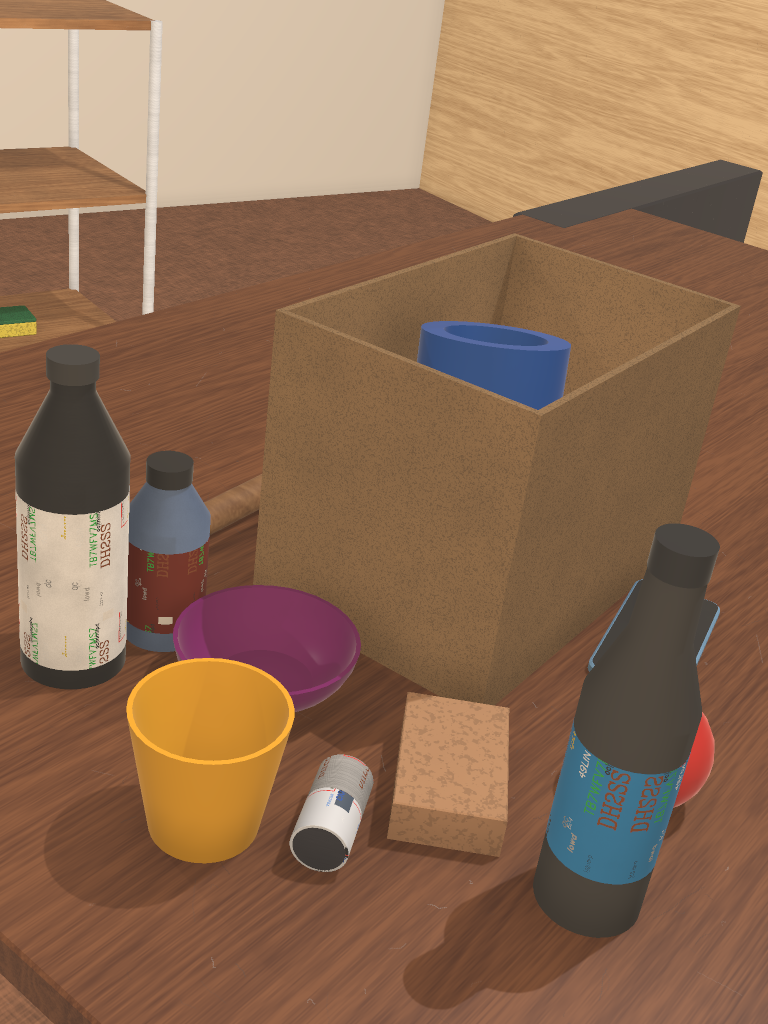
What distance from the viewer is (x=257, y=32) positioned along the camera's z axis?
14.652ft

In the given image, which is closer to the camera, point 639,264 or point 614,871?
point 614,871

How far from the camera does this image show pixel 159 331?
1.310 meters

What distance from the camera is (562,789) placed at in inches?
25.05

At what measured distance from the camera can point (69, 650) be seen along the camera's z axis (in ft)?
2.508

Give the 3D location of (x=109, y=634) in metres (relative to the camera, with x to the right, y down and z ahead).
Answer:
(-0.173, 0.077, 0.774)

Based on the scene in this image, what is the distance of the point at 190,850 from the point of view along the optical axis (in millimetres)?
660

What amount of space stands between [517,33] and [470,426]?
4.281 meters

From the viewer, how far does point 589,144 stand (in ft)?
14.575

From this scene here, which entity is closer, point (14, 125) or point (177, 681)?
point (177, 681)

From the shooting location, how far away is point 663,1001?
2.047 feet

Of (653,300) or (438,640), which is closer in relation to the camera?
(438,640)

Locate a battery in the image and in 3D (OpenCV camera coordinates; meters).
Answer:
(332, 813), at (-0.028, 0.164, 0.665)

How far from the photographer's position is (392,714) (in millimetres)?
797

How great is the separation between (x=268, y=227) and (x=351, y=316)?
3.786 metres

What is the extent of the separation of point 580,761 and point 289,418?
0.319 metres

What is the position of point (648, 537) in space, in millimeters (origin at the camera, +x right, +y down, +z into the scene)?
(206, 20, 954)

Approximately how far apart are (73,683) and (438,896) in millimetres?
271
